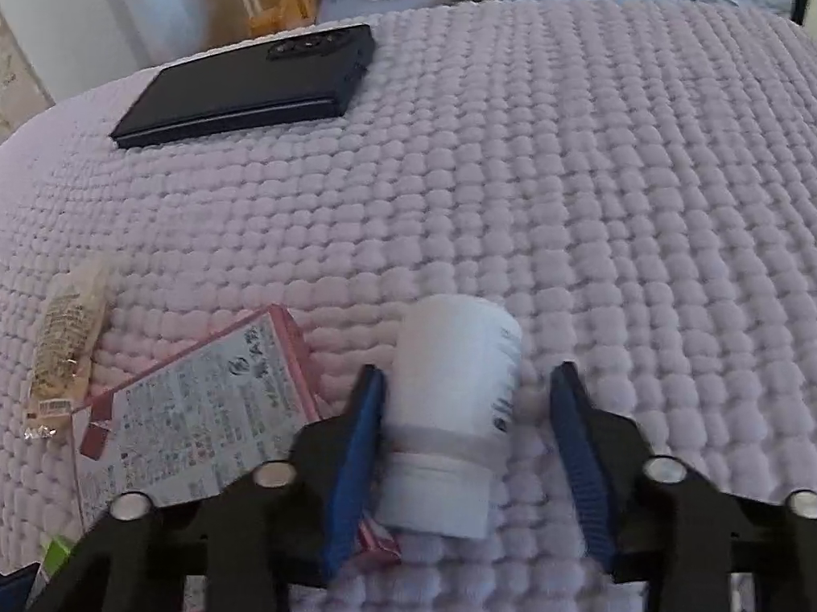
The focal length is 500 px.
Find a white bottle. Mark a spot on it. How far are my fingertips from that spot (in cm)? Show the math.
Where the fingertips would meet: at (476, 402), depth ≈ 12.9 cm
White bottle: at (451, 413), depth ≈ 9.9 cm
Forward = object depth - fingertip depth = 9.9 - 12.9 = -3.0 cm
Right of the fingertips ≈ -0.5 cm
Down from the fingertips ≈ -0.6 cm
Straight-line distance = √(forward² + right² + down²) = √((-3.0)² + (-0.5)² + (-0.6)²) = 3.1 cm
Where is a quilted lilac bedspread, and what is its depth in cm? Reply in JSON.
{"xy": [656, 204], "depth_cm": 17.1}
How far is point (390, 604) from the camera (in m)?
0.11
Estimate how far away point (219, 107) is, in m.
0.23
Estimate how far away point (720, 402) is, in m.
0.13
